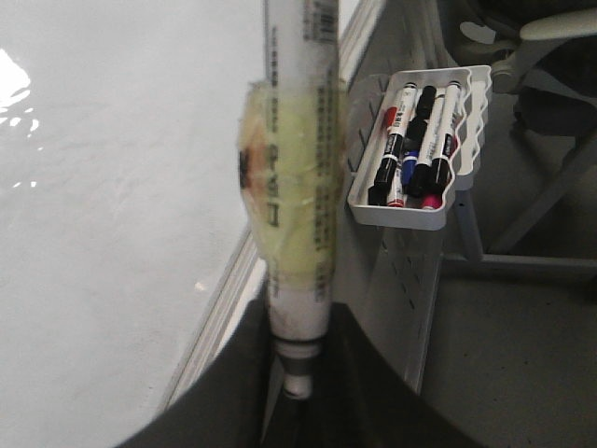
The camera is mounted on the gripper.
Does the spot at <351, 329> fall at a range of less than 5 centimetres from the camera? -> no
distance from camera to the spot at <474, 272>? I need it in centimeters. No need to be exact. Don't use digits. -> one hundred nine centimetres
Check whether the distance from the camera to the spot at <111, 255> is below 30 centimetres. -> yes
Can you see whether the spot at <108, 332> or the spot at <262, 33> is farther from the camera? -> the spot at <262, 33>
